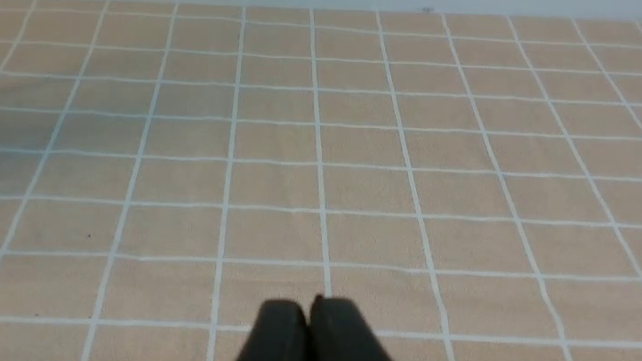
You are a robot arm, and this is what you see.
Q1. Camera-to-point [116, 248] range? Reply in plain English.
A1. I'd estimate 377 millimetres.

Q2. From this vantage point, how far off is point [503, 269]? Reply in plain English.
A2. 389 millimetres.

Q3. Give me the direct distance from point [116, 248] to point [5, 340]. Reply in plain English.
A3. That's roughly 68 millimetres.

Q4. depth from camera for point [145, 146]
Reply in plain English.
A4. It's roughly 443 millimetres from the lens.

